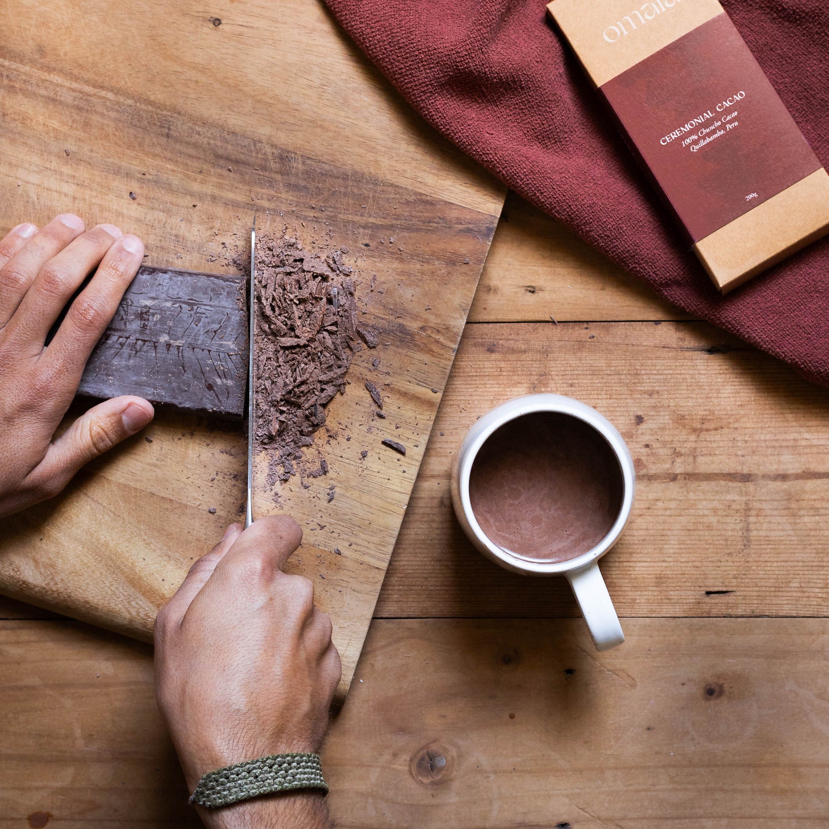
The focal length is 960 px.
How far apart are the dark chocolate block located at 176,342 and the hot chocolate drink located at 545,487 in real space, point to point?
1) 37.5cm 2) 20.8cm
2) 20.8cm
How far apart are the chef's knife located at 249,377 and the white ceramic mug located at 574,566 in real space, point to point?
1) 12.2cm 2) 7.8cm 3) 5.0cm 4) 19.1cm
4) 19.1cm
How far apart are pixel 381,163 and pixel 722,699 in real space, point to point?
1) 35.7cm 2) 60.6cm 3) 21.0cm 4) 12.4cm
1) 35.7cm
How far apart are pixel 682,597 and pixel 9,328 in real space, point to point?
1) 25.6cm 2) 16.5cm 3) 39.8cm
3) 39.8cm
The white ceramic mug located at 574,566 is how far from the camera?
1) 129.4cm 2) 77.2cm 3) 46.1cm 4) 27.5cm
3) 46.1cm
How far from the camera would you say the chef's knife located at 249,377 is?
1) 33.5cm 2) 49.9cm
2) 49.9cm
